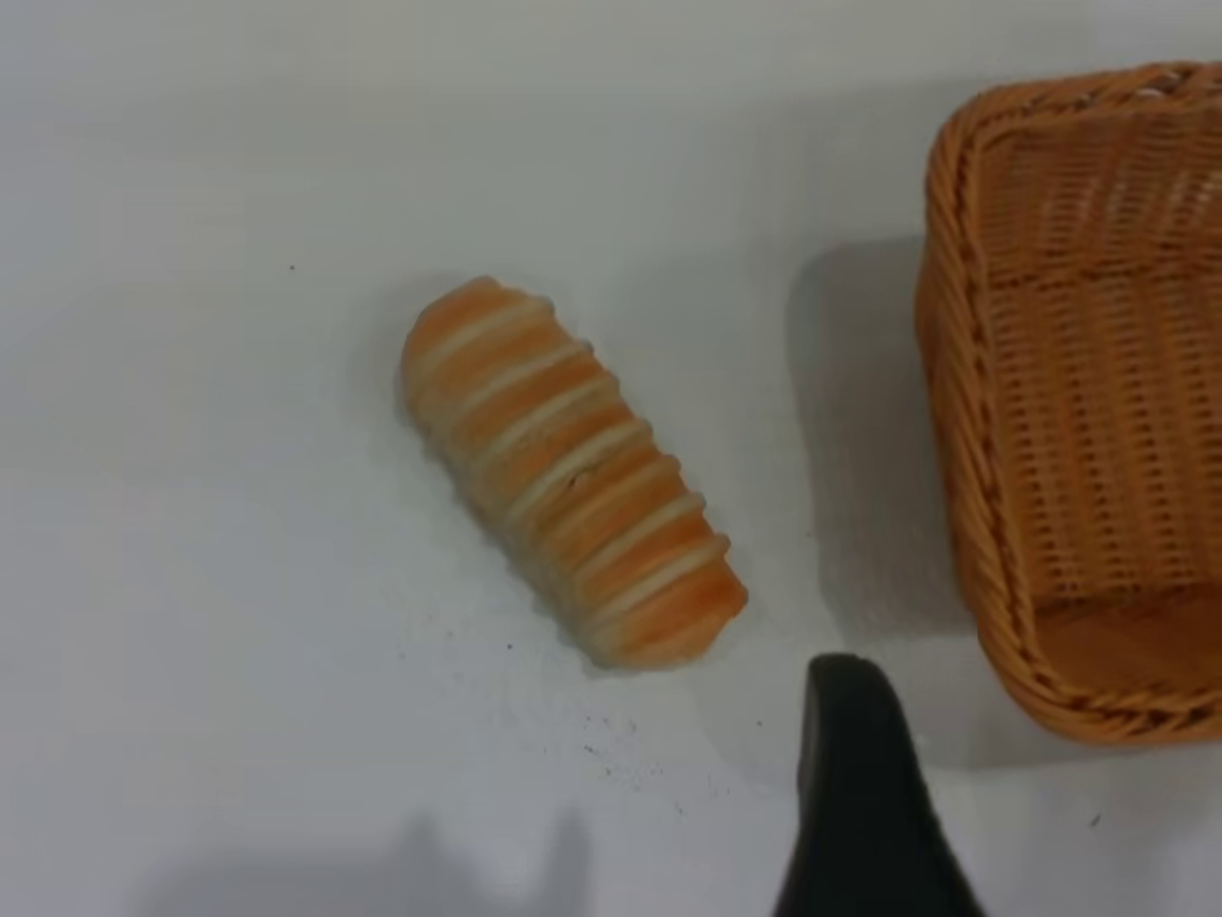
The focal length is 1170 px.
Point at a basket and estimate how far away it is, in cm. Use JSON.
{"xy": [1072, 291], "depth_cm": 39.5}
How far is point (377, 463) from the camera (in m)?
0.336
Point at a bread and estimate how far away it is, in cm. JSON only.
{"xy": [554, 459], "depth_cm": 30.5}
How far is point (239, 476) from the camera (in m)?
0.327
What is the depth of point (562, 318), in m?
0.364
